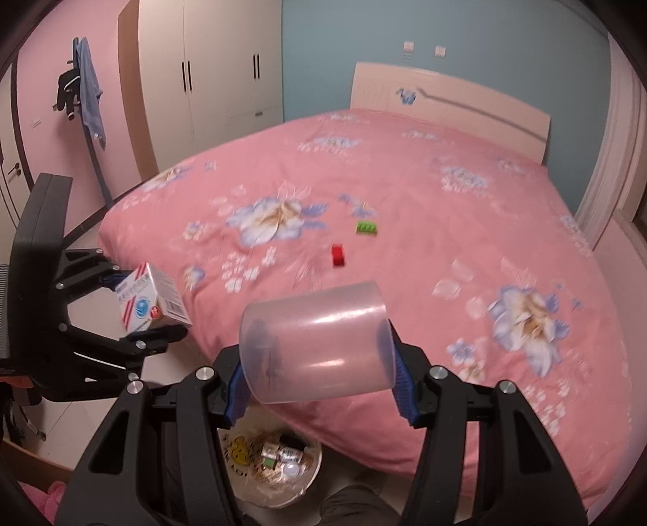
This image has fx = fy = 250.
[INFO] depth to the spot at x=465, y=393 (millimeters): 62
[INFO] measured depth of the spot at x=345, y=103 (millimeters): 2041
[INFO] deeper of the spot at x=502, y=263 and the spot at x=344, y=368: spot at x=502, y=263
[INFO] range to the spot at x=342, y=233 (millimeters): 531
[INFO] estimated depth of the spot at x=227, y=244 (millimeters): 499
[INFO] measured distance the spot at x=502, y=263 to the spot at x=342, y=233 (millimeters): 383
